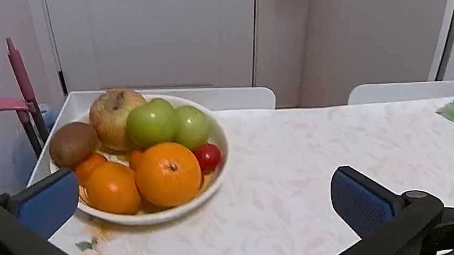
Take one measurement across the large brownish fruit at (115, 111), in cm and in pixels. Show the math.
Actual size ≈ 7.1 cm
Opposite edges: (107, 147), (122, 88)
Size in pixels = sqrt((122 - 107)^2 + (147 - 88)^2) = 61 px
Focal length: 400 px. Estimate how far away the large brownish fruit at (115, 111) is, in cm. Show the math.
Distance = focal length * actual size / size in pixels = 400 * 7.1 / 61 = 46.6 cm
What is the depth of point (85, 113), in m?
0.477
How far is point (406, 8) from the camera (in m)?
0.661
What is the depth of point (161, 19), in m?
1.410
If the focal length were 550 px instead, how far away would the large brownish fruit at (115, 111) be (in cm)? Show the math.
Distance = focal length * actual size / size in pixels = 550 * 7.1 / 61 = 64.0 cm
